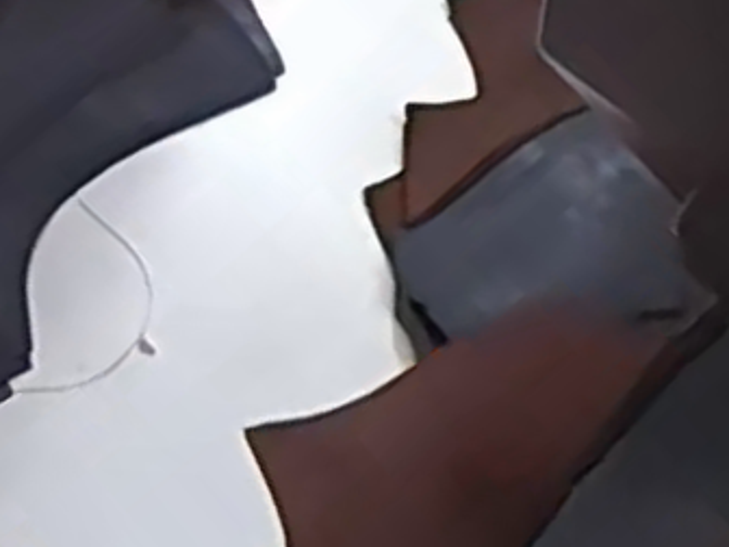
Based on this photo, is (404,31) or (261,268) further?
(404,31)

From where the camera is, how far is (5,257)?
534mm

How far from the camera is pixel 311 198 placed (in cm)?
57.0

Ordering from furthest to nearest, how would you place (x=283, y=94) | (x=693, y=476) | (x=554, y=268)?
(x=283, y=94) → (x=554, y=268) → (x=693, y=476)

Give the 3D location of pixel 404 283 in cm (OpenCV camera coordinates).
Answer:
(1.5, 0.4, 54.3)

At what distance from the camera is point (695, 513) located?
0.32 meters

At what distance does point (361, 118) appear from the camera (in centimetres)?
59.4

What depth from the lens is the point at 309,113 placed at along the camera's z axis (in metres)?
0.60

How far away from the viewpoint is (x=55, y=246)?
546 millimetres

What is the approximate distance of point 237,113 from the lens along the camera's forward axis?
23.39 inches

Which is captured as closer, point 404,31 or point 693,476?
point 693,476

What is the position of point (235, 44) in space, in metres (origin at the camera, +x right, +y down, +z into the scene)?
(-0.056, -0.100, 0.606)

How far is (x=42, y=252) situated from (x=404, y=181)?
0.489ft

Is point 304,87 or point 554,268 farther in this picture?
point 304,87

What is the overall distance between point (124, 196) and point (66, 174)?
0.03 m

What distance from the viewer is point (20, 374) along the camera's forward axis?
0.51 m

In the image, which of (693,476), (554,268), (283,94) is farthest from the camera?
(283,94)

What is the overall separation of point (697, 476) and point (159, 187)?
0.30m

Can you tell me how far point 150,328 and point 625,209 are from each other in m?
0.19

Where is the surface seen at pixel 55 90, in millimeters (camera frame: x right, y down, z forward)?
(-128, -76, 571)

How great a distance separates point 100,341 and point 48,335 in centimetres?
2.0

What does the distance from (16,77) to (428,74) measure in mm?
176

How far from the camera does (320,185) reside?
1.880ft
